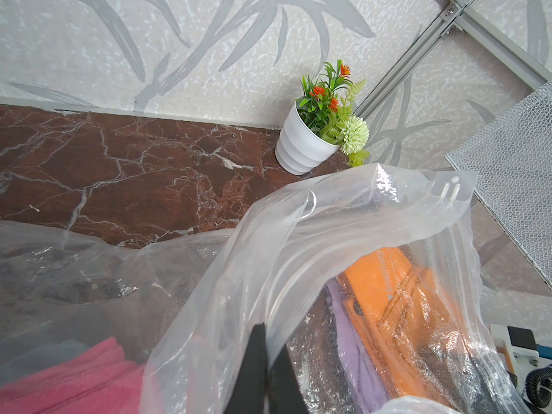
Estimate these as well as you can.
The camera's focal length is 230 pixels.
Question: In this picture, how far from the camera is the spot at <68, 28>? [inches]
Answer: 11 in.

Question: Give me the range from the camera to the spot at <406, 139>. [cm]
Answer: 66 cm from the camera.

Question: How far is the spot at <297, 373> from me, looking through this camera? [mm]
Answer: That's 202 mm.

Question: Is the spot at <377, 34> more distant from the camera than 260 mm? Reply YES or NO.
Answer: YES.

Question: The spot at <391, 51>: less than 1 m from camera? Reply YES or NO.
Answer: YES.

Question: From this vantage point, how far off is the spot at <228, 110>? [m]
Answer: Close to 0.51 m.

